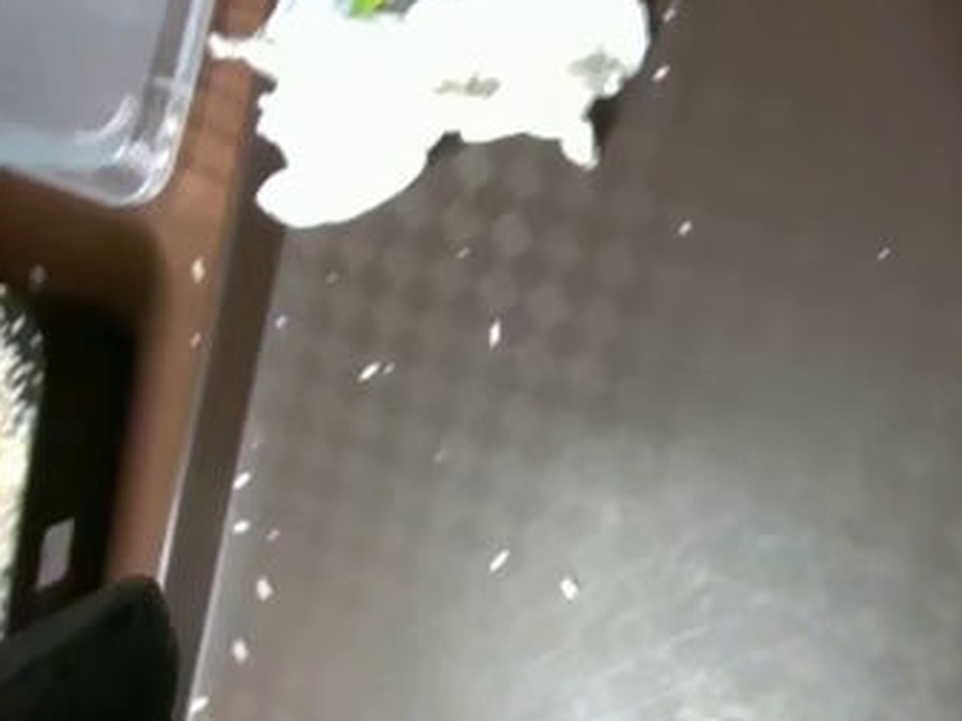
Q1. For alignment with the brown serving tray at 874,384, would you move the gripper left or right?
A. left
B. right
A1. B

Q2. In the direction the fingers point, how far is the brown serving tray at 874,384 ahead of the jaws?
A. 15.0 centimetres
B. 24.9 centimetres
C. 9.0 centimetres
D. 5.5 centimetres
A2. A

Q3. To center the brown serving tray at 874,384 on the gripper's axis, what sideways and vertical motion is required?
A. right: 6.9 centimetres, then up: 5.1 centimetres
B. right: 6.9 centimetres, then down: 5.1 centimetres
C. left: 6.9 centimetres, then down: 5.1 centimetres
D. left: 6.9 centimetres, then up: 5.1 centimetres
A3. B

